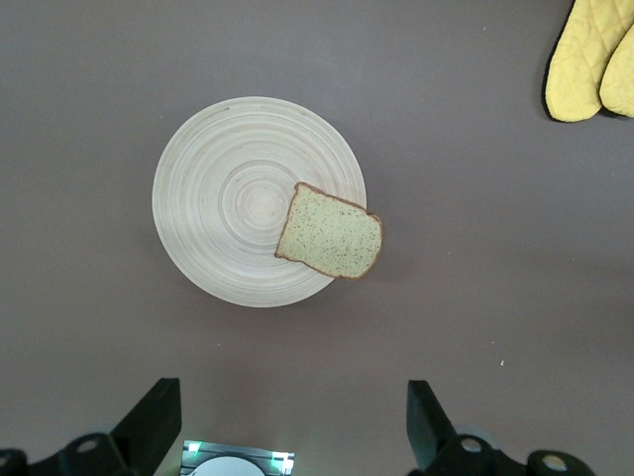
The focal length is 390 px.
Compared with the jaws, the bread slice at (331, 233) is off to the right.
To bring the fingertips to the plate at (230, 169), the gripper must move 11.9 centimeters to the left, 13.3 centimeters up and 39.9 centimeters forward.
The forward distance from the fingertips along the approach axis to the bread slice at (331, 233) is 38.4 centimeters.
